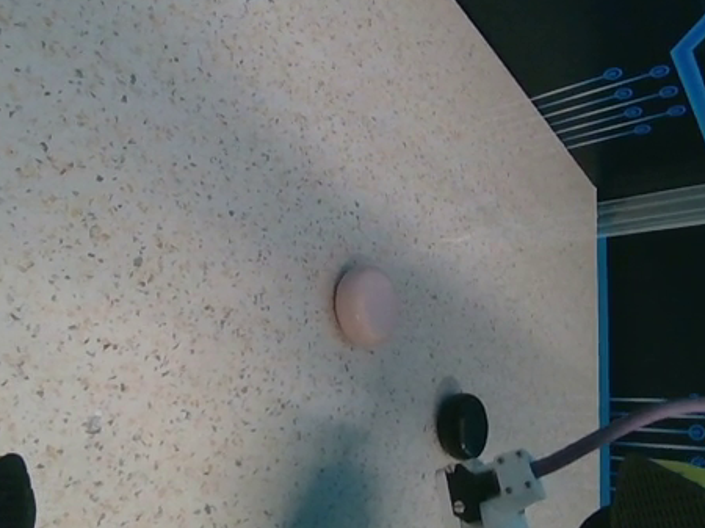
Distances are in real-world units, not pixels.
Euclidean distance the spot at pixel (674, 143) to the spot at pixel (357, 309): 0.557 m
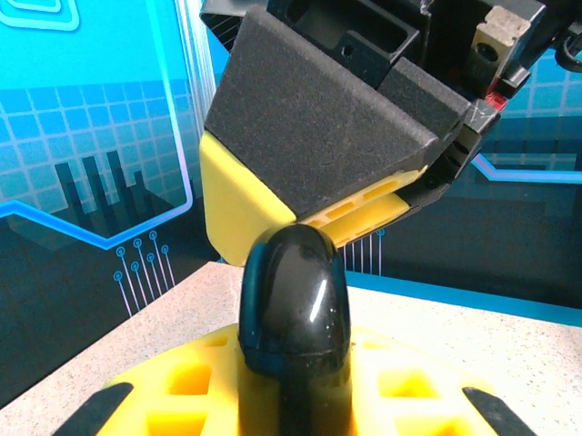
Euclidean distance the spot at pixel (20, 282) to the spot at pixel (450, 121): 0.592 m
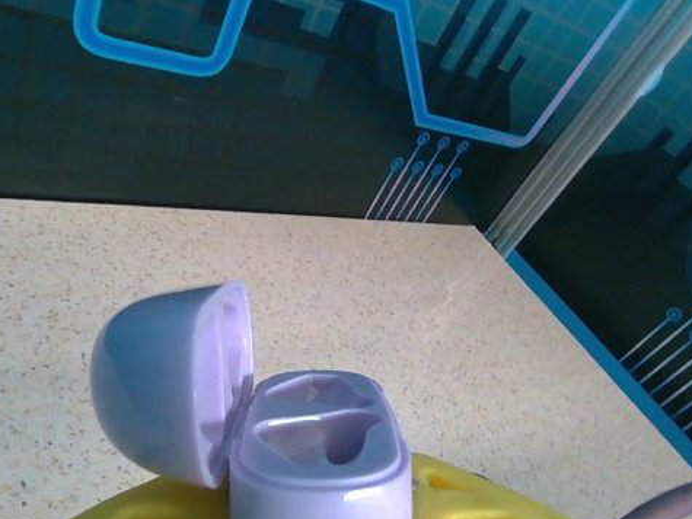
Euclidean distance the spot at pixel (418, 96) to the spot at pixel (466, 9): 0.100 m
